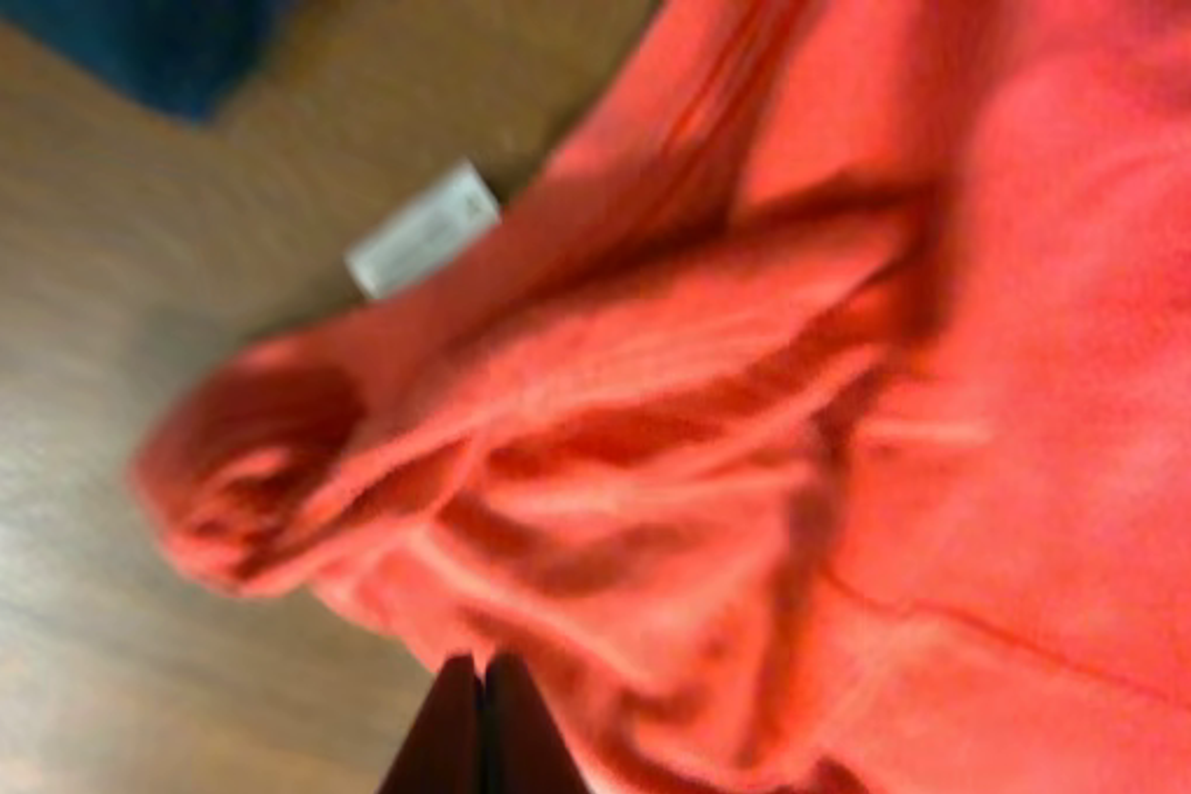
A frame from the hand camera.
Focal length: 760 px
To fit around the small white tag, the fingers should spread 0.014 meters.
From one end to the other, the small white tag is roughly 0.034 meters.
